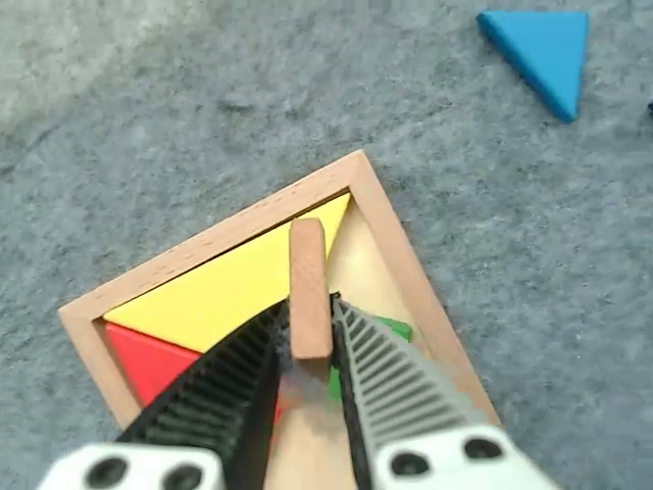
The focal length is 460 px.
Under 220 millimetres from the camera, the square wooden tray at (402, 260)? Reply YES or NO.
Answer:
YES
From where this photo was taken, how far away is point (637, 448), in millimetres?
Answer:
169 millimetres
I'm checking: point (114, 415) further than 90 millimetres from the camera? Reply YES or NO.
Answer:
YES
